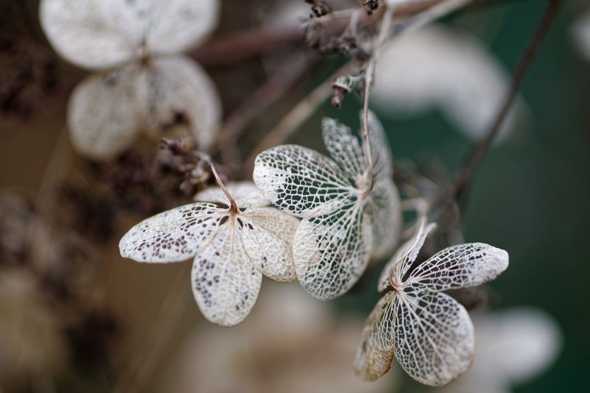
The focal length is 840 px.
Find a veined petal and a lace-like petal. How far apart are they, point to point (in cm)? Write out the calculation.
Veined petal: at (225, 278), depth ≈ 12.8 cm
Lace-like petal: at (173, 233), depth ≈ 12.9 cm
Gap across the image ≈ 1.0 cm
Depth gap = 12.9 - 12.8 = 0.1 cm
Distance = √(gap across the image² + depth gap²) = √(1.0² + 0.1²) = 1.0 cm
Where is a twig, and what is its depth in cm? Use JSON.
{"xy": [370, 83], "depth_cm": 13.4}
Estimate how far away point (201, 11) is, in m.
0.156
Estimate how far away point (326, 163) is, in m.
0.138
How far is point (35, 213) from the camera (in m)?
0.199
